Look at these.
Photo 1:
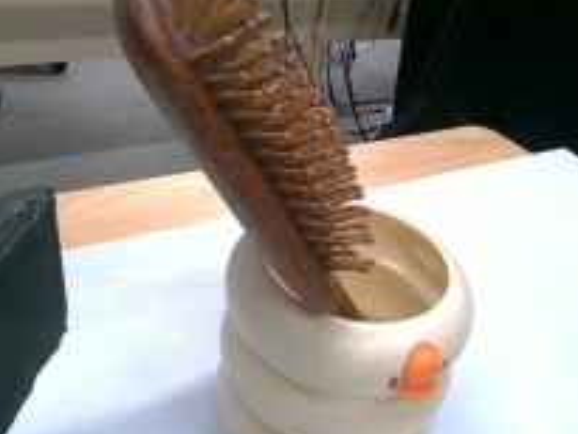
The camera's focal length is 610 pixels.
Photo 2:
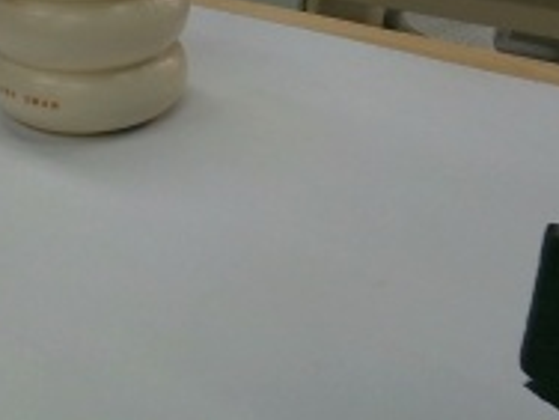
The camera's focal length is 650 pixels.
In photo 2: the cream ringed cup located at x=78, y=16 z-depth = 1 foot.
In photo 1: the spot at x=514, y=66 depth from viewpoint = 5 feet.
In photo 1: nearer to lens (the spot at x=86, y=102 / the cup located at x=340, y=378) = The cup located at x=340, y=378.
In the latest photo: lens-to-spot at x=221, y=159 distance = 1 foot.
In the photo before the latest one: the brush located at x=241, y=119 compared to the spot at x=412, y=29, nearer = The brush located at x=241, y=119.
